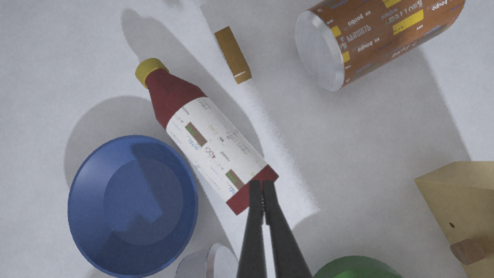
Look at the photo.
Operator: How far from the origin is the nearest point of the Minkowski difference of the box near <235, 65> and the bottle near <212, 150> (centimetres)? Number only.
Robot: 3
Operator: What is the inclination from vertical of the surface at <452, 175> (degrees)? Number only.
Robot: 0
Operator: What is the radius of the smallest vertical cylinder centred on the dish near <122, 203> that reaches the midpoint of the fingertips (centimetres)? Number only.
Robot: 13
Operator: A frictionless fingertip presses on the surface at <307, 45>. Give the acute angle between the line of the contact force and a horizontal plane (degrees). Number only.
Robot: 0
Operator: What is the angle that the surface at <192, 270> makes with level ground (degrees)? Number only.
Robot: 62
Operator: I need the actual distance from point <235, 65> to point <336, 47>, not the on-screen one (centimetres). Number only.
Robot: 10
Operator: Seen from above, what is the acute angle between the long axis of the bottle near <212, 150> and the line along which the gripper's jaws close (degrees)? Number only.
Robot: 48
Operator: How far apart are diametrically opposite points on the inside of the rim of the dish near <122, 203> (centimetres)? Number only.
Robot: 13
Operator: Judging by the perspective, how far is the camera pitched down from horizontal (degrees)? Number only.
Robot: 81
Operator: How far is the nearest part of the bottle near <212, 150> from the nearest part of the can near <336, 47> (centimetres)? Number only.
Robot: 9
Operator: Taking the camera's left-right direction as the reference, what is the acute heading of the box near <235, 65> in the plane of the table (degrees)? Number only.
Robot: 66
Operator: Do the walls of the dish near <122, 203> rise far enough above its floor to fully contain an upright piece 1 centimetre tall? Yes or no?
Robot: Yes.
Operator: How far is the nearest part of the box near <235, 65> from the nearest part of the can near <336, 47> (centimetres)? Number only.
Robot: 5
